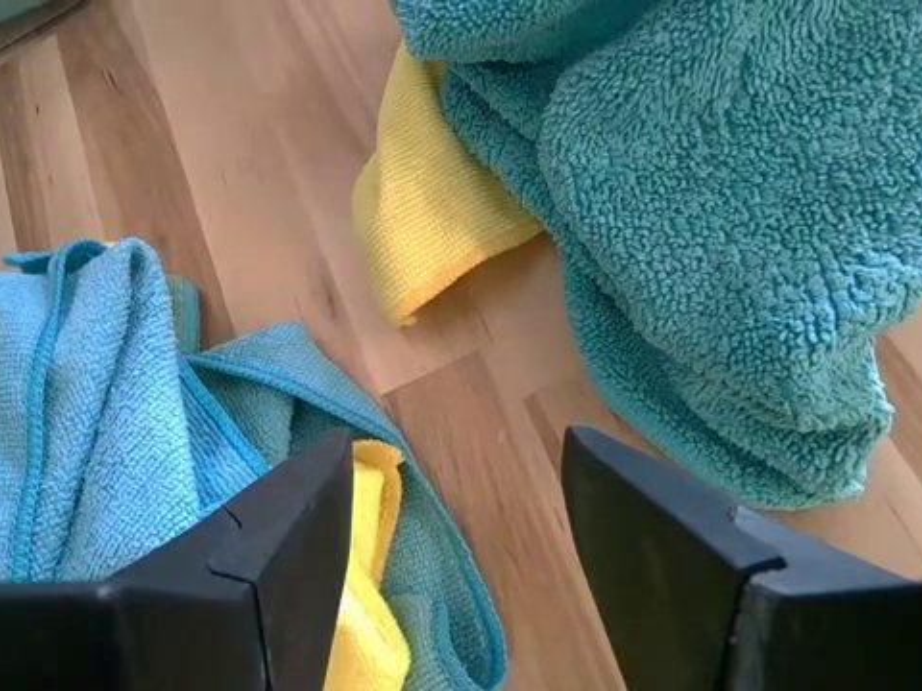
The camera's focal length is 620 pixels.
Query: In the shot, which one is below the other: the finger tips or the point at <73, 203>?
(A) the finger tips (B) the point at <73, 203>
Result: (A) the finger tips
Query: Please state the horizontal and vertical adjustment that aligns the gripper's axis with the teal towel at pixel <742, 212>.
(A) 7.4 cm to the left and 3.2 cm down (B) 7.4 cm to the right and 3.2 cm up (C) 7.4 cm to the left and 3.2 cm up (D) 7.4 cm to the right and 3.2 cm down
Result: (B) 7.4 cm to the right and 3.2 cm up
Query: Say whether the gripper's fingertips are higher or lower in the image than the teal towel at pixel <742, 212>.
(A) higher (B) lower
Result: (B) lower
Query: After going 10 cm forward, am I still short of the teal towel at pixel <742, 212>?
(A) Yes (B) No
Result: (B) No
